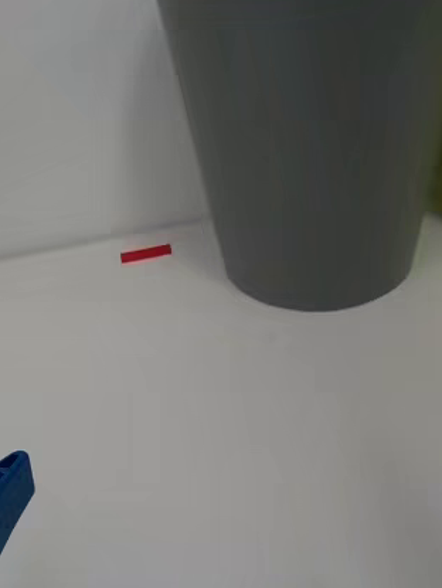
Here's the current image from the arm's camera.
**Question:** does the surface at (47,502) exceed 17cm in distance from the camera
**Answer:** Yes.

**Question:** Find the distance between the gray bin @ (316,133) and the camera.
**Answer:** 32.0cm.

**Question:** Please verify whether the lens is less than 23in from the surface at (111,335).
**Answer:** Yes.

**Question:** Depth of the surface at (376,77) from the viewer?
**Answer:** 30.0cm.

